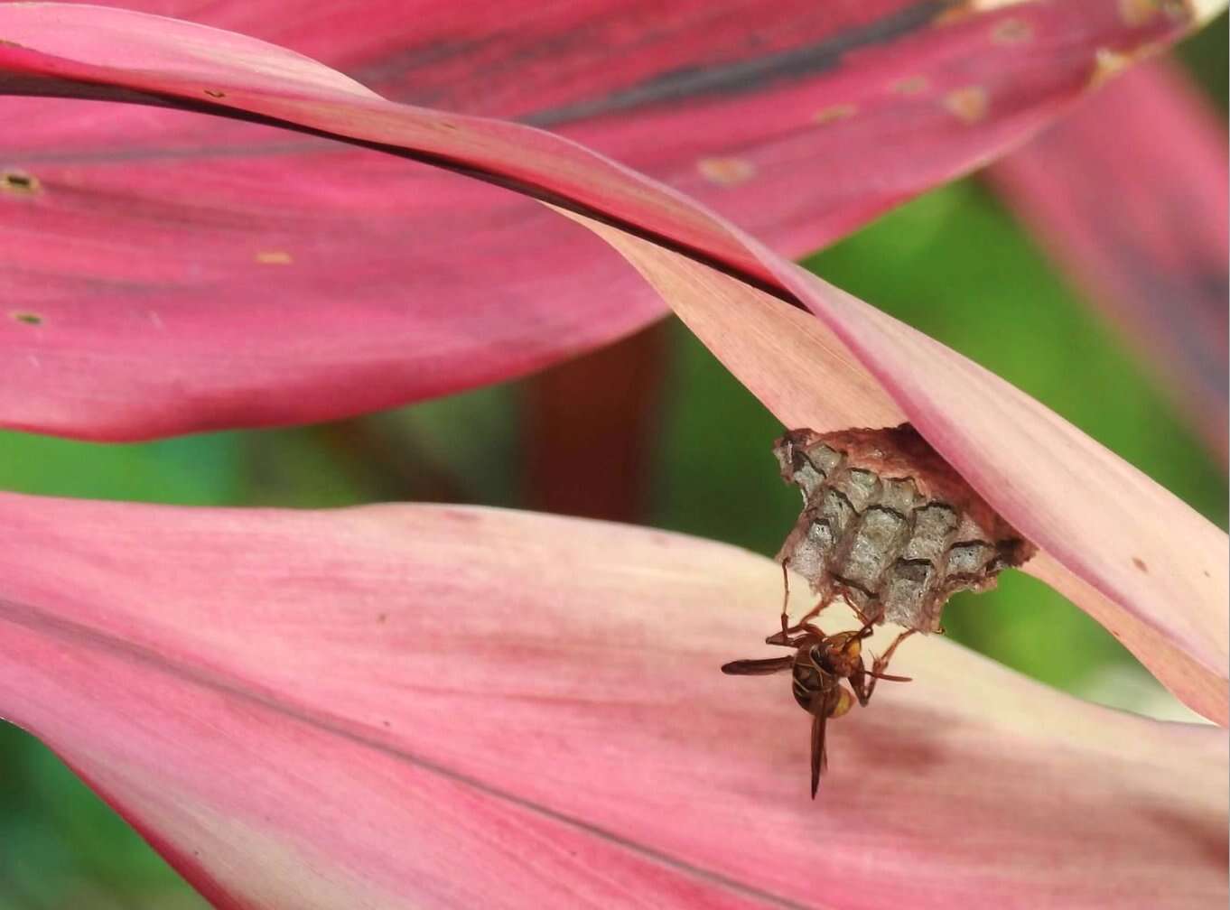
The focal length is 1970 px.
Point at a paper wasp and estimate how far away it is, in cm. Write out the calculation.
Pixel: (823, 673)
Edges: (732, 661), (909, 680)
Size in pixels = √((909 - 732)² + (680 - 661)²) = 178 px
Real size ≈ 1.9 cm
Depth = focal length · real size / size in pixels = 1970 · 1.9 / 178 = 21.0 cm
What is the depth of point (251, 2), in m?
0.231
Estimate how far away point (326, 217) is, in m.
0.242
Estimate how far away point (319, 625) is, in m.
0.221
